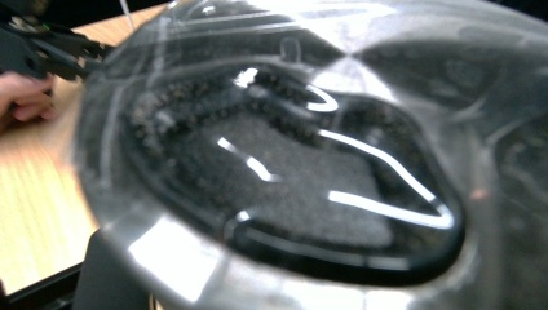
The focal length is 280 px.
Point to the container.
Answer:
[304,169]

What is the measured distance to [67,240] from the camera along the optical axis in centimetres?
26.6
